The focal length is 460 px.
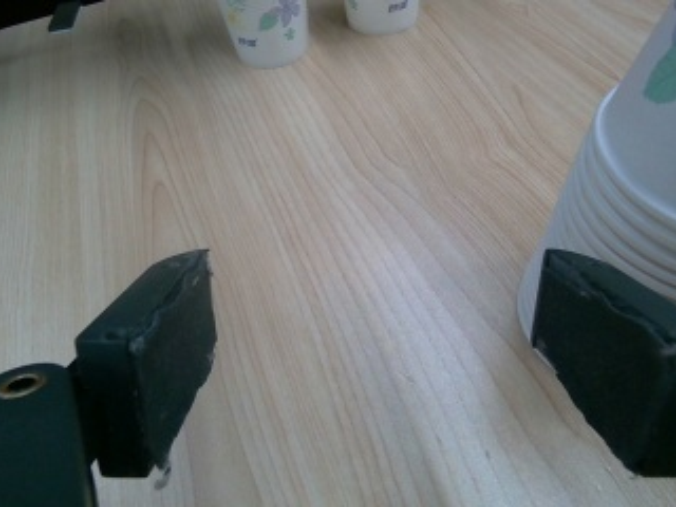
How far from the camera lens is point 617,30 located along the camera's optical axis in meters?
0.312

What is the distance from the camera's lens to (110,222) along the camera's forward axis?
0.252 m

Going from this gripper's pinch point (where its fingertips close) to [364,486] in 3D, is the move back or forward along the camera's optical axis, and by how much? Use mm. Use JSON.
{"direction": "forward", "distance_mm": 52}

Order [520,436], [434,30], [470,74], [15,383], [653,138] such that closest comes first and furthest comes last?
1. [15,383]
2. [653,138]
3. [520,436]
4. [470,74]
5. [434,30]

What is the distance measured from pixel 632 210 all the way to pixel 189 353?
10.9 cm

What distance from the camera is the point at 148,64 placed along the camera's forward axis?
342mm

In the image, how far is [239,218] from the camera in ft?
0.804

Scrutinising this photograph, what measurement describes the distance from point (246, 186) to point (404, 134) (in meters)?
0.098

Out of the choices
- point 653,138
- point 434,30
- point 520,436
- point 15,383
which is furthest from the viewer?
point 434,30

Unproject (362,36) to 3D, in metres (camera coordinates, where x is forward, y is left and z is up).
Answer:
(0.337, -0.018, 0.159)

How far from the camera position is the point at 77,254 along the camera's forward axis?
0.241 meters

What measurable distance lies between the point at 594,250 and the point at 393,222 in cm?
11.2

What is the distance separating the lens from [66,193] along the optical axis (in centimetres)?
26.9

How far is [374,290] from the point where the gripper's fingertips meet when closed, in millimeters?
100

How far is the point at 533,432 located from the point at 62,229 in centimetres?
25.3

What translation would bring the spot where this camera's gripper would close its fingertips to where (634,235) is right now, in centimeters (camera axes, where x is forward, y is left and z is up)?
(0.4, -6.7, 1.1)

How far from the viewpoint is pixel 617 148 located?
11.6 cm

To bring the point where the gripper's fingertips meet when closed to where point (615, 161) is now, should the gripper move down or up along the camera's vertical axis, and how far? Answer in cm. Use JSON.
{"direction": "up", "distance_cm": 3.0}

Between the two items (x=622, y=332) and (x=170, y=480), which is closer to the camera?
(x=622, y=332)

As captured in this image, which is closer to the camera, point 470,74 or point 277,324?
point 277,324

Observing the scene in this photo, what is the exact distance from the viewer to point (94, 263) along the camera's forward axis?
0.237 meters

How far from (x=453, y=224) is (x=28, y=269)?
0.221 m

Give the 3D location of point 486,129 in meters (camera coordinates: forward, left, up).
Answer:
(0.267, -0.087, 0.072)

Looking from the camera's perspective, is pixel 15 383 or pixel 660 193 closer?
pixel 15 383

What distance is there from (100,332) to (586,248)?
13.0 centimetres

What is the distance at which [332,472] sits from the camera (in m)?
0.169

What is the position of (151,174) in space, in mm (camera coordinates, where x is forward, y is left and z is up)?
(272, 111, 47)
